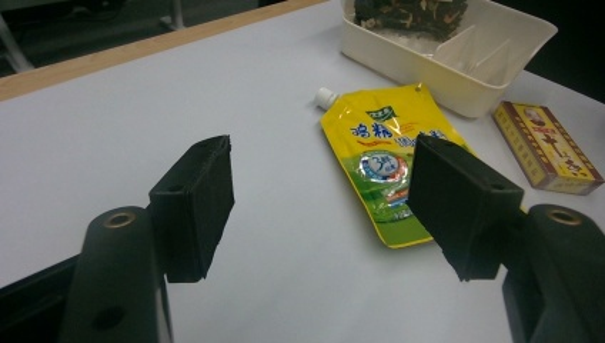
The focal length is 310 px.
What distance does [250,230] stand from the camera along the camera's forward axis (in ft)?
0.770

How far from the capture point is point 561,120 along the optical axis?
16.09 inches

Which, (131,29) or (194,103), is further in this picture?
(131,29)

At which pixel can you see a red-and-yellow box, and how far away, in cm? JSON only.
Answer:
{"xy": [547, 146], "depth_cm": 32.3}

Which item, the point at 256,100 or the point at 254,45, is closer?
the point at 256,100

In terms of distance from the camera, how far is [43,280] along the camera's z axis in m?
0.062

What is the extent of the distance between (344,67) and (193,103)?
0.686 ft

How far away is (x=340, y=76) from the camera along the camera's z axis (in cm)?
40.5

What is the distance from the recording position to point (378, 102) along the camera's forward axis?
1.170 feet

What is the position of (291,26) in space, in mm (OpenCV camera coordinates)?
(-17, -231, 491)

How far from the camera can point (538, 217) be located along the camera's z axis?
0.224 feet

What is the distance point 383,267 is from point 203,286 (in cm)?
12.8

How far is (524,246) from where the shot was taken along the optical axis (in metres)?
0.068

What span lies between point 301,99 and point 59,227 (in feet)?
0.835

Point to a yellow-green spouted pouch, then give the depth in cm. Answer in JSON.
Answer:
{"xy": [388, 167], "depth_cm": 27.5}

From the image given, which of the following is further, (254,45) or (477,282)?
(254,45)

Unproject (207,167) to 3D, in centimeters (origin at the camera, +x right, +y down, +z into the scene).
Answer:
(-2.5, -0.1, 8.2)

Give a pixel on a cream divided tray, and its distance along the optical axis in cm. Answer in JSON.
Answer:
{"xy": [455, 92], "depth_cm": 35.7}

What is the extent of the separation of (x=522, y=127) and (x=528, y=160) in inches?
1.68

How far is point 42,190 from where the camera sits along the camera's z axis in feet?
0.765
